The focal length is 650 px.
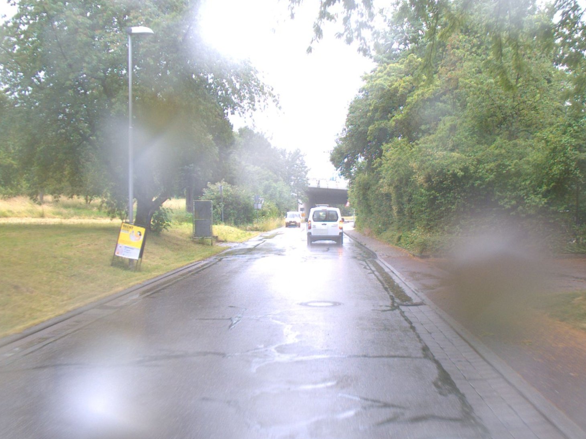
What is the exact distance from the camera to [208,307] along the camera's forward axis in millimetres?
10577

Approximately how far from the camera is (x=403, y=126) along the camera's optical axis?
1204 inches

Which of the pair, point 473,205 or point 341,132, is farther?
point 341,132

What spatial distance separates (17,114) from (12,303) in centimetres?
1507

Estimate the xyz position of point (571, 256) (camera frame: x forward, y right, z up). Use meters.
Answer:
(19.83, 8.75, -1.10)

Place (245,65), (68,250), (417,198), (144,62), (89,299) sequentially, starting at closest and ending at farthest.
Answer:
(89,299) → (68,250) → (144,62) → (417,198) → (245,65)

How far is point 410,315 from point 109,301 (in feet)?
18.5

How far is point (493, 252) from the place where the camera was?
68.1 feet

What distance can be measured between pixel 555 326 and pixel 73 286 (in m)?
9.44

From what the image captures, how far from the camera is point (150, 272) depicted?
17.4 m

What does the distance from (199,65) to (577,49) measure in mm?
12838

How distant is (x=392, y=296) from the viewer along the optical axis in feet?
39.6

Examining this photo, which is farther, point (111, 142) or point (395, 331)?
point (111, 142)

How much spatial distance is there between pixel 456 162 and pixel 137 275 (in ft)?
36.6

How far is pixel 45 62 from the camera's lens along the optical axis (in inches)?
864

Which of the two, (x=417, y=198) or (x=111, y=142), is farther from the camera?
(x=417, y=198)

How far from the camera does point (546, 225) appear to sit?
20206mm

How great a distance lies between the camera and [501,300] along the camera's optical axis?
10834mm

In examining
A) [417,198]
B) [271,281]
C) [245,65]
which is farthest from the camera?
[245,65]

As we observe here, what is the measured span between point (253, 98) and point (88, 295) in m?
15.0

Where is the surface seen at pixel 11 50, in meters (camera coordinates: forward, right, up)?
(25.08, -10.61, 6.10)

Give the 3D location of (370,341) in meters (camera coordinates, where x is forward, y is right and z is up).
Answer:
(7.65, 0.93, -1.38)

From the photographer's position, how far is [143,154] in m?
27.0
